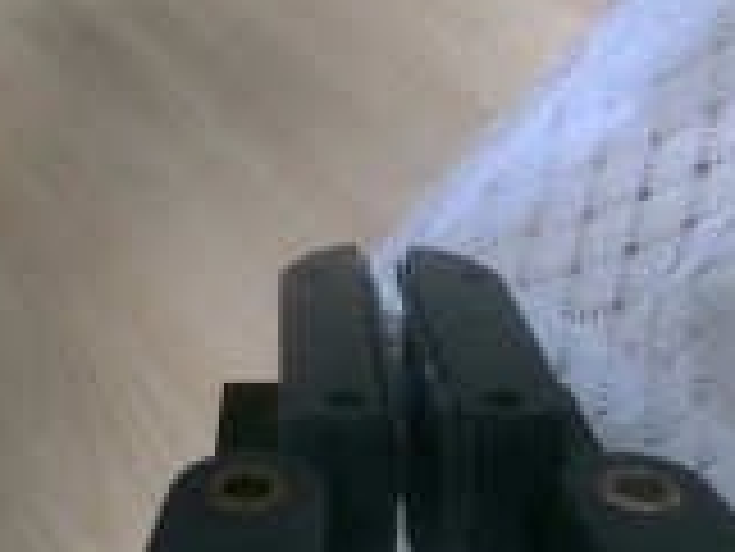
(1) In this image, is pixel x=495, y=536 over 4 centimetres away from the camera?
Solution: Yes.
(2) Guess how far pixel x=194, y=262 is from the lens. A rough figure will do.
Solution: About 19 centimetres.
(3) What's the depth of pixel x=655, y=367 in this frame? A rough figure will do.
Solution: About 13 centimetres.
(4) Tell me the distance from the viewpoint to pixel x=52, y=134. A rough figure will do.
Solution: About 23 centimetres.
